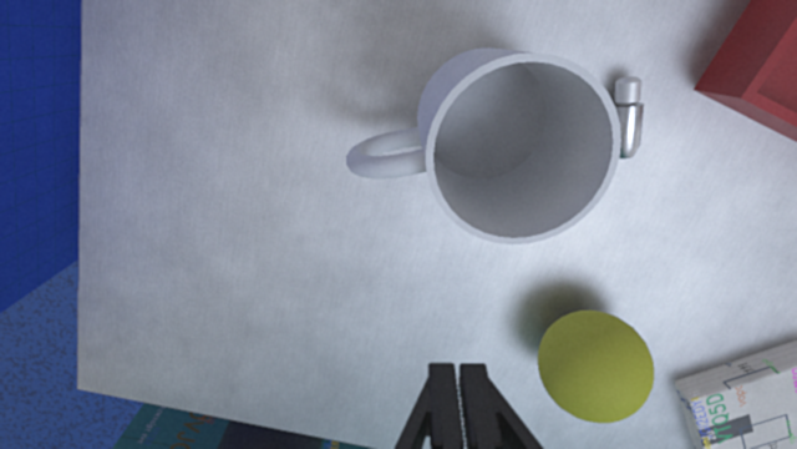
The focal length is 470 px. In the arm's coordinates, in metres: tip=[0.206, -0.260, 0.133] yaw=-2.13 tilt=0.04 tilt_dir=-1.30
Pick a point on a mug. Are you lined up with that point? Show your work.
Mug: pixel (506, 144)
Going straight down, the gripper lands at: (421, 165)
Offset right in the picture ≈ 0.049 m
Offset up in the picture ≈ 0.013 m
Picture right, in the arm's axes = (cos(yaw), sin(yaw)) = (cos(-2.13), sin(-2.13)) = (-0.531, -0.848)
Picture up, in the arm's axes = (-sin(yaw), cos(yaw)) = (0.848, -0.531)
Move = offset right * picture right + offset up * picture up = 0.049 * (-0.531, -0.848) + 0.013 * (0.848, -0.531) = (-0.015, -0.048) m
Target = tip + move = (0.206, -0.260) + (-0.015, -0.048) = (0.191, -0.308) m
Length of the move = sqrt((-0.015)^2 + (-0.048)^2) = 0.050 m
Lined up (within 0.02 m)? 0.050 >= 0.02, so no
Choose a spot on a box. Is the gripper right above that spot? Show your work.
Box: pixel (744, 402)
Going straight down, the gripper lands at: (421, 165)
Offset right in the picture ≈ 0.219 m
Offset up in the picture ≈ -0.160 m
Picture right, in the arm's axes = (cos(yaw), sin(yaw)) = (cos(-2.13), sin(-2.13)) = (-0.531, -0.848)
Picture up, in the arm's axes = (-sin(yaw), cos(yaw)) = (0.848, -0.531)
Move = offset right * picture right + offset up * picture up = 0.219 * (-0.531, -0.848) + (-0.160) * (0.848, -0.531) = (-0.252, -0.101) m
Target = tip + move = (0.206, -0.260) + (-0.252, -0.101) = (-0.046, -0.361) m
Length of the move = sqrt((-0.252)^2 + (-0.101)^2) = 0.271 m
Lined up (within 0.02 m)? 0.271 >= 0.02, so no
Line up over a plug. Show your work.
Plug: pixel (629, 114)
Going straight down, the gripper lands at: (421, 165)
Offset right in the picture ≈ 0.111 m
Offset up in the picture ≈ 0.032 m
Picture right, in the arm's axes = (cos(yaw), sin(yaw)) = (cos(-2.13), sin(-2.13)) = (-0.531, -0.848)
Picture up, in the arm's axes = (-sin(yaw), cos(yaw)) = (0.848, -0.531)
Move = offset right * picture right + offset up * picture up = 0.111 * (-0.531, -0.848) + 0.032 * (0.848, -0.531) = (-0.032, -0.111) m
Target = tip + move = (0.206, -0.260) + (-0.032, -0.111) = (0.174, -0.371) m
Length of the move = sqrt((-0.032)^2 + (-0.111)^2) = 0.116 m
Already lined up (within 0.02 m)? 0.116 >= 0.02, so no
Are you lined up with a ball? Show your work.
Ball: pixel (595, 367)
Going straight down, the gripper lands at: (421, 165)
Offset right in the picture ≈ 0.096 m
Offset up in the picture ≈ -0.100 m
Picture right, in the arm's axes = (cos(yaw), sin(yaw)) = (cos(-2.13), sin(-2.13)) = (-0.531, -0.848)
Picture up, in the arm's axes = (-sin(yaw), cos(yaw)) = (0.848, -0.531)
Move = offset right * picture right + offset up * picture up = 0.096 * (-0.531, -0.848) + (-0.100) * (0.848, -0.531) = (-0.136, -0.028) m
Target = tip + move = (0.206, -0.260) + (-0.136, -0.028) = (0.070, -0.288) m
Length of the move = sqrt((-0.136)^2 + (-0.028)^2) = 0.139 m
Lined up (within 0.02 m)? 0.139 >= 0.02, so no
